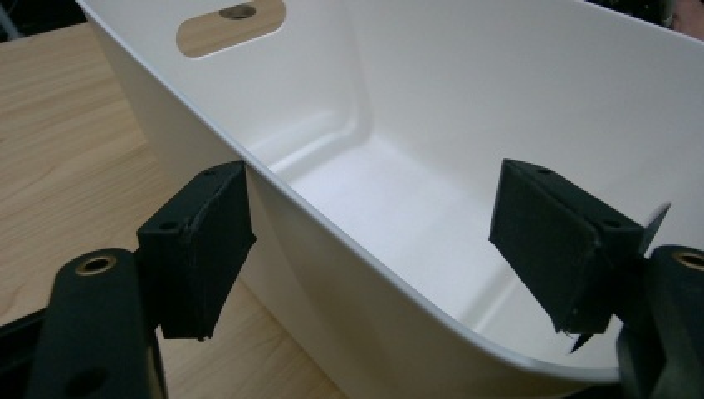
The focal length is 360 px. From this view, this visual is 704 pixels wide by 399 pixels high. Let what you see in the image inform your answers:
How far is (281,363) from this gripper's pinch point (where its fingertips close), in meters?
0.139

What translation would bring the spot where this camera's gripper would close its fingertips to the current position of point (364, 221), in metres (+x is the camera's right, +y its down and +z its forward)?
(0.004, 0.020, 0.145)

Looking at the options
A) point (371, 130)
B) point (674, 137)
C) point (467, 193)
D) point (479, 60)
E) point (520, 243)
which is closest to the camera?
point (520, 243)

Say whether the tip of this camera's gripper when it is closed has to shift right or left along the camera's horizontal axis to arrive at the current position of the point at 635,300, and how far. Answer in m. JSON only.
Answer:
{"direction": "right", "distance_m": 0.050}

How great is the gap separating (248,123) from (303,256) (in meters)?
0.200

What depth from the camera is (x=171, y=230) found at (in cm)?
6.9

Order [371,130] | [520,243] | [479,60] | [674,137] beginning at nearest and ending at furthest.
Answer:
[520,243] < [674,137] < [479,60] < [371,130]

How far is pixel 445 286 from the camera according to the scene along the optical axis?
0.225 meters

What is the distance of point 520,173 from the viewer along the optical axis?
95mm

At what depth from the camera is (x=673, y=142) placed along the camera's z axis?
19.5 centimetres

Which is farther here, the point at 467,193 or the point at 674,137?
the point at 467,193

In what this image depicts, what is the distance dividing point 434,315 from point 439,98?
0.224 m

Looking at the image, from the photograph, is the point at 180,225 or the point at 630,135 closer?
the point at 180,225

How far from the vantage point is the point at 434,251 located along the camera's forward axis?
0.786 ft

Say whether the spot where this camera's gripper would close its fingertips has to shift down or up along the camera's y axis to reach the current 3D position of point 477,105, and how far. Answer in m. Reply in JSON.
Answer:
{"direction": "up", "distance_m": 0.062}

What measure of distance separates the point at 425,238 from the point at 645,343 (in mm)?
180

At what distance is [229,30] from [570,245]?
482 millimetres

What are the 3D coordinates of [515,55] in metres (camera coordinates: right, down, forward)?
(0.104, -0.092, 0.229)

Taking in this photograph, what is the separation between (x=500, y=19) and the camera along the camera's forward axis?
8.84 inches

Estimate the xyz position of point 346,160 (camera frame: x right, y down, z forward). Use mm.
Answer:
(-5, -31, 288)

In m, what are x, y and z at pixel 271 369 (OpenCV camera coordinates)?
(-0.044, 0.093, 0.197)

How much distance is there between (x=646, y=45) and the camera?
0.628 feet

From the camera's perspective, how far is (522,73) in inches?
9.06

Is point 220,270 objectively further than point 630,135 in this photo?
No

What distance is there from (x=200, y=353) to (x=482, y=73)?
0.812 feet

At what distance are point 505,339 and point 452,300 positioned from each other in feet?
0.118

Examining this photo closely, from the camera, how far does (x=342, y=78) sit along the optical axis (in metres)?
0.302
